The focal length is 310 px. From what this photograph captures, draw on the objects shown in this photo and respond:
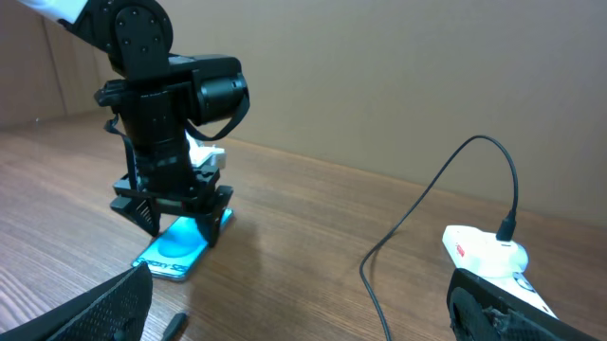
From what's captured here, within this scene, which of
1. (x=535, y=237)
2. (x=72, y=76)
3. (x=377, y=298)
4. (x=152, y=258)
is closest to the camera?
(x=377, y=298)

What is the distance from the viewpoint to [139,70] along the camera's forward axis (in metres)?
0.25

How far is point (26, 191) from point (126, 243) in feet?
0.82

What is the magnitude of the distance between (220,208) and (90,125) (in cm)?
66.9

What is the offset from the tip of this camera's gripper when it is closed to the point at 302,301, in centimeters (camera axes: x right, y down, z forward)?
(0.2, 10.4, 22.9)

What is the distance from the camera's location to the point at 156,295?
320mm

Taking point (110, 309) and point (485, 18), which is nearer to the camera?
point (110, 309)

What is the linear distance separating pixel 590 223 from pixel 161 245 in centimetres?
65.9

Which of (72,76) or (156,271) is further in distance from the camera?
(72,76)

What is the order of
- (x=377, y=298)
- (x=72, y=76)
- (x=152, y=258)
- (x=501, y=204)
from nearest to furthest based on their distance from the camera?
(x=377, y=298), (x=152, y=258), (x=501, y=204), (x=72, y=76)

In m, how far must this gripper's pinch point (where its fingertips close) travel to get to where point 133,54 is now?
0.23

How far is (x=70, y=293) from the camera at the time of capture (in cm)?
31.5

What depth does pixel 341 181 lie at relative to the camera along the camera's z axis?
592 millimetres

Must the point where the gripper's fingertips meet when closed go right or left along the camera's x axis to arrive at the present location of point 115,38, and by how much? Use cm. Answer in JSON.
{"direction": "left", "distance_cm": 14.3}

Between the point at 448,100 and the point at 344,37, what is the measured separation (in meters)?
0.22

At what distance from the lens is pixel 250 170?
2.012 ft

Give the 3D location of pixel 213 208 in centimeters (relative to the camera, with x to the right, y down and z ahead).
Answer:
(-9.4, 4.2, 33.5)

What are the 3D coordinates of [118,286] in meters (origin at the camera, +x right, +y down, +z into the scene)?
(-0.047, 0.030, 0.078)

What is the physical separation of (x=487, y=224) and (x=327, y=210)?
0.25 metres

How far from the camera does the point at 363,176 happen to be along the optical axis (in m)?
0.61

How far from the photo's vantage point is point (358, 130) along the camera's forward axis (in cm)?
62.4

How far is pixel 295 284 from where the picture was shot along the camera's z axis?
34.6cm

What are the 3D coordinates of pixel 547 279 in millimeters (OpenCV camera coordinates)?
(306, 136, 376)

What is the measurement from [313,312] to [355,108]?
41.2 centimetres

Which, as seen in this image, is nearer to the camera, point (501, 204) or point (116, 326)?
point (116, 326)

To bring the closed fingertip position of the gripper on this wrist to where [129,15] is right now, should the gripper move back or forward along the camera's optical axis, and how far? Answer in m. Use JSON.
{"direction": "forward", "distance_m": 0.138}

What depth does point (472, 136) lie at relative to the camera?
527mm
